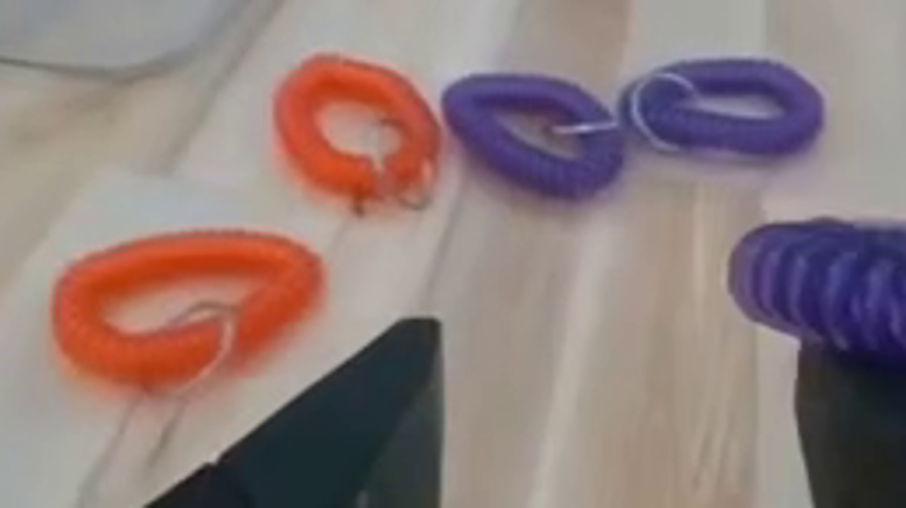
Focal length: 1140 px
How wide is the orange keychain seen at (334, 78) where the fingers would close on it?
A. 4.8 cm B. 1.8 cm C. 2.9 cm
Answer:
A
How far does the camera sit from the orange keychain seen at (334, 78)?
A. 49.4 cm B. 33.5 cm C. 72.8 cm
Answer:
B
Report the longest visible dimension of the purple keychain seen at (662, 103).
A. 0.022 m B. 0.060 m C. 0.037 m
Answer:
B
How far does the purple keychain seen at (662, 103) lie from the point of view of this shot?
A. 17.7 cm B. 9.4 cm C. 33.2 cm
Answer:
C
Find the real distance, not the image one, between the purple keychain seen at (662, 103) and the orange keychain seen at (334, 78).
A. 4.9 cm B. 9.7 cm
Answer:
B
